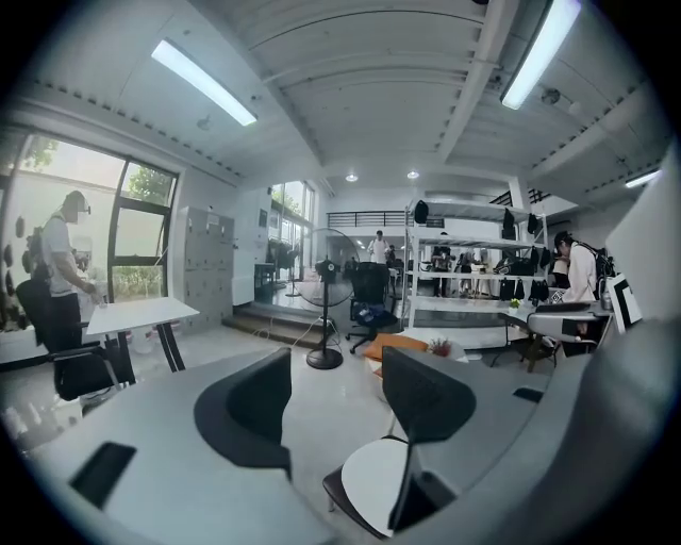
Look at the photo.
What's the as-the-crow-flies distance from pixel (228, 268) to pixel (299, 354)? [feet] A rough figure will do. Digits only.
7
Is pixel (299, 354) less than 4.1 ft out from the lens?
No
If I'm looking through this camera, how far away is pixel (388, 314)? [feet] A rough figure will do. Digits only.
7
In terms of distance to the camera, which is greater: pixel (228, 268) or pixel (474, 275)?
pixel (228, 268)
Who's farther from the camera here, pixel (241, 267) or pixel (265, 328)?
pixel (241, 267)
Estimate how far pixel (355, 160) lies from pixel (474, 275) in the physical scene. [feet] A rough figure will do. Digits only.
8
